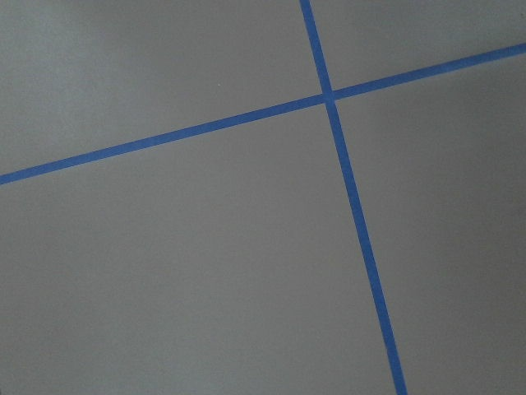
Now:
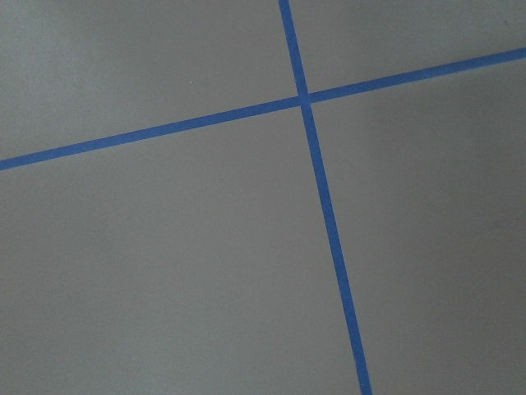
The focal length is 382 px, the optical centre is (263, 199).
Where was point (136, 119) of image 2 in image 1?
[168, 121]
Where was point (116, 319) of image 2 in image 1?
[154, 312]
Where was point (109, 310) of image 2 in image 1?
[147, 304]
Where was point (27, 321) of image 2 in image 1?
[69, 316]
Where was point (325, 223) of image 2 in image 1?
[353, 215]
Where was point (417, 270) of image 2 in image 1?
[444, 258]
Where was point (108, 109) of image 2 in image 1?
[141, 112]
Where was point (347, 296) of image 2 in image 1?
[376, 285]
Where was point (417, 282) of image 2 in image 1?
[445, 270]
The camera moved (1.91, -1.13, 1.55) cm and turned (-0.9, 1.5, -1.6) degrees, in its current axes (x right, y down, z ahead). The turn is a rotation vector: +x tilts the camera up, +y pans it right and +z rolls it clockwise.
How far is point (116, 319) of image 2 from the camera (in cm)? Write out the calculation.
Match in image 1: (154, 312)
Lens distortion: small
Corrected for the turn = (154, 312) rotated by (0.9, -1.5, 1.6) degrees = (141, 303)
Shift in x = 141 − 116 = 25 px
Pixels from centre = 141 − 263 = -122 px
Depth = (focal length × move right − pixels from centre × move ahead) ÷ shift = (382 × 1.91 − (-122) × 1.55) ÷ 25 = (729.62 − (-189.1)) ÷ 25 = 918.72 ÷ 25 = 36.7 cm
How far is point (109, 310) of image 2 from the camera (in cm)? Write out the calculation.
Match in image 1: (147, 304)
Lens distortion: small
Corrected for the turn = (147, 304) rotated by (0.9, -1.5, 1.6) degrees = (134, 295)
Shift in x = 134 − 109 = 25 px
Pixels from centre = 134 − 263 = -129 px
Depth = (focal length × move right − pixels from centre × move ahead) ÷ shift = (382 × 1.91 − (-129) × 1.55) ÷ 25 = (729.62 − (-199.95)) ÷ 25 = 929.57 ÷ 25 = 37.2 cm
